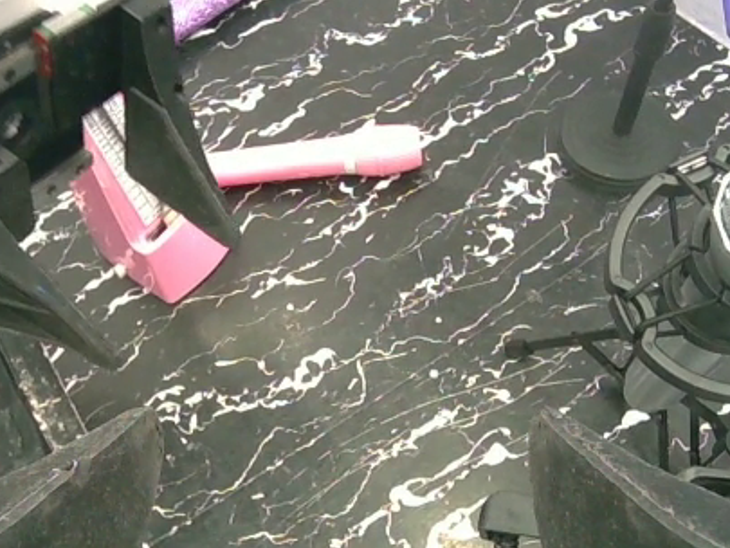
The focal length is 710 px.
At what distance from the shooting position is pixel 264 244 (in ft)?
2.110

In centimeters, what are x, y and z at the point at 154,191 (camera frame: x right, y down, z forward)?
(-11.0, -4.2, 37.1)

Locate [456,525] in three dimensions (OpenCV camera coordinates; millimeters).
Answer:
(66, 180, 496)

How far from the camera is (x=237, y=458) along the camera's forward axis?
537 millimetres

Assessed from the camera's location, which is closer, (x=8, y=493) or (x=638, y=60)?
(x=8, y=493)

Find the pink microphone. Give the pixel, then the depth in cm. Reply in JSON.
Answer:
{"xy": [312, 159], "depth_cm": 65.2}

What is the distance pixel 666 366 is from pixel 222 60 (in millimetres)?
646

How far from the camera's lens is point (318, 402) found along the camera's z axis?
556mm

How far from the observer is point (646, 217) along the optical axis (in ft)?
2.047

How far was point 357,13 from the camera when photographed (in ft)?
2.626

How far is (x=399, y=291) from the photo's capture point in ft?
1.984

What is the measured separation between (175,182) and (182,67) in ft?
1.539

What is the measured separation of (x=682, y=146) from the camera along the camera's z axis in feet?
2.149

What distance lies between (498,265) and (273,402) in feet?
0.731

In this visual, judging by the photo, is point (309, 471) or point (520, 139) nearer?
point (309, 471)

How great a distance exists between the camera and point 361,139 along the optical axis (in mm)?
647

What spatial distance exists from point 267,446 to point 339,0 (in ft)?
1.702

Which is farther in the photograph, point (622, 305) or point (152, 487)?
point (622, 305)
